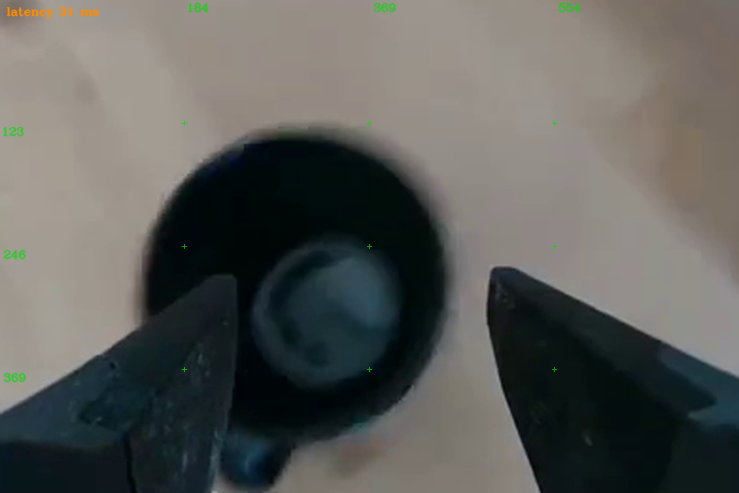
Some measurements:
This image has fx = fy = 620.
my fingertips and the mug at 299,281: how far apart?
18.8 cm.
